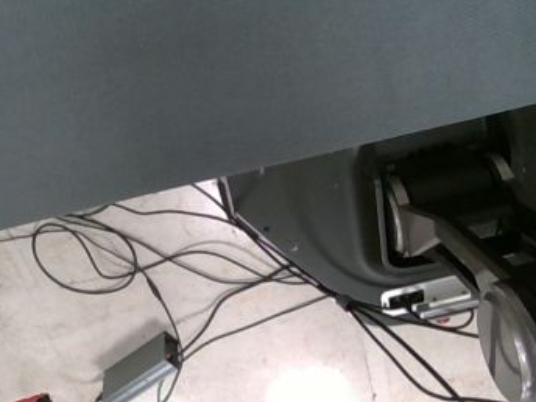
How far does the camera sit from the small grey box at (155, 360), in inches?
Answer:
About 59.8 in.
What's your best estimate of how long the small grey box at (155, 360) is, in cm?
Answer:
About 24.4 cm.
